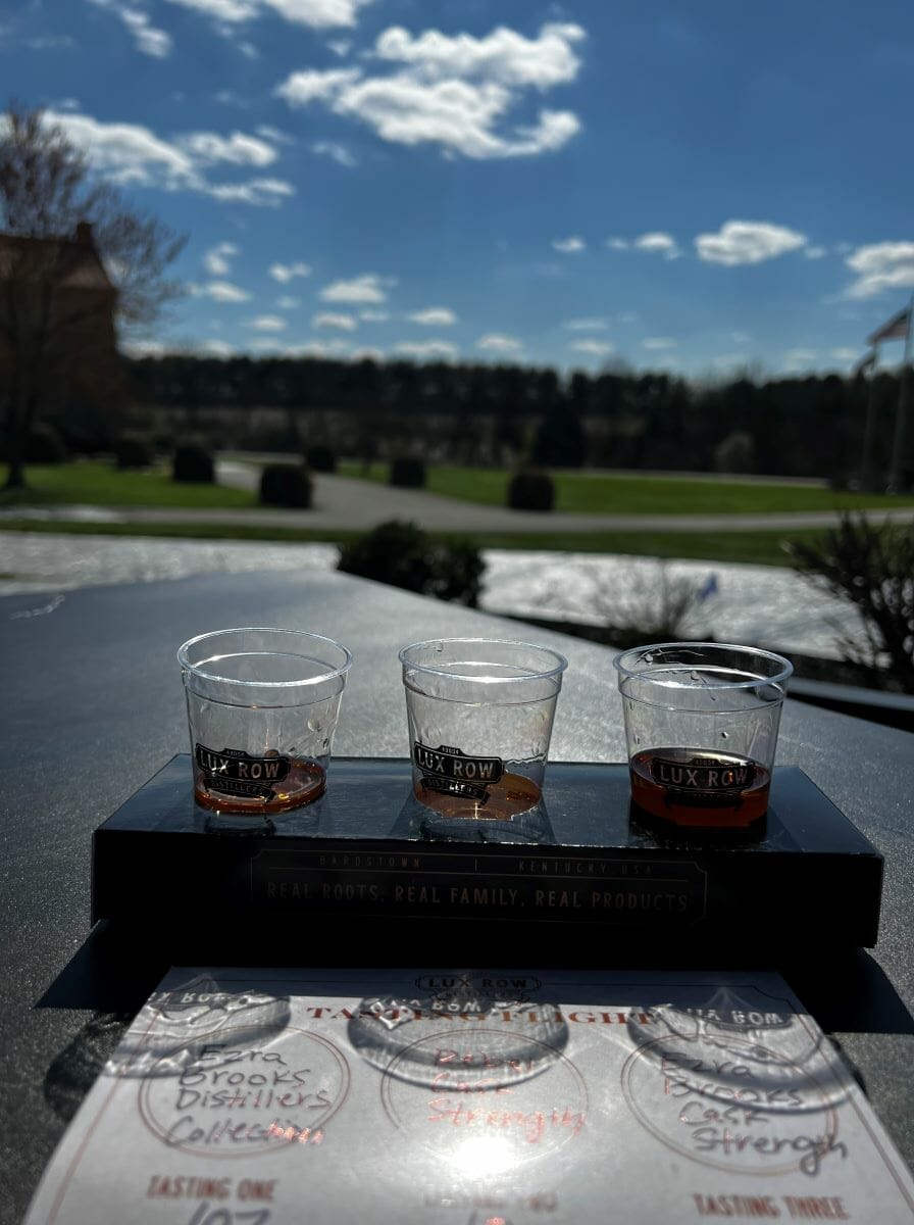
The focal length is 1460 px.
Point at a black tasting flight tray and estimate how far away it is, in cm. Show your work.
Pixel: (477, 871)
Edge pixels: (92, 865), (881, 877)
Apparent size = sqrt((881 - 92)^2 + (877 - 865)^2) = 789 px
Physical size: about 21.7 cm
Depth = focal length * physical size / apparent size = 1460 * 21.7 / 789 = 40.2 cm
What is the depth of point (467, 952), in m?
0.402
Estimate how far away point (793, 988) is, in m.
0.393
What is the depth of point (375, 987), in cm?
38.6
